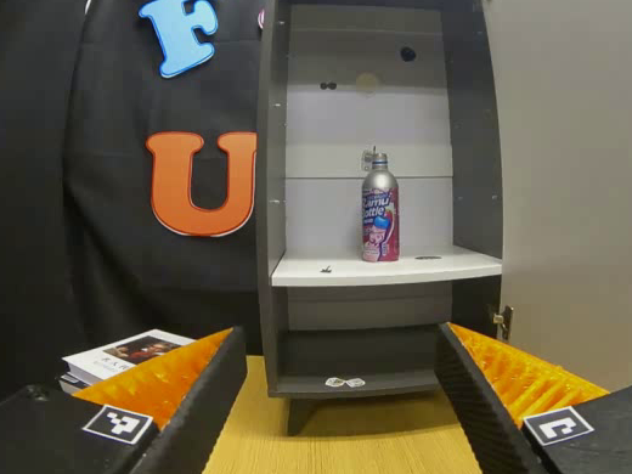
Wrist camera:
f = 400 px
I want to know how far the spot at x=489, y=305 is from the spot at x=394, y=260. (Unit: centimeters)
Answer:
17.6 centimeters
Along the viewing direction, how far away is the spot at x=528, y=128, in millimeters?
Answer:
405 millimeters
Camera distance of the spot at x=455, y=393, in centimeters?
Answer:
13.1 centimeters
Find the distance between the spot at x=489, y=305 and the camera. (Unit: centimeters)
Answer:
55.9 centimeters
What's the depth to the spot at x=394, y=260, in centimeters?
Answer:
62.8 centimeters
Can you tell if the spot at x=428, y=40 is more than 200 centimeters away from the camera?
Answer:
No
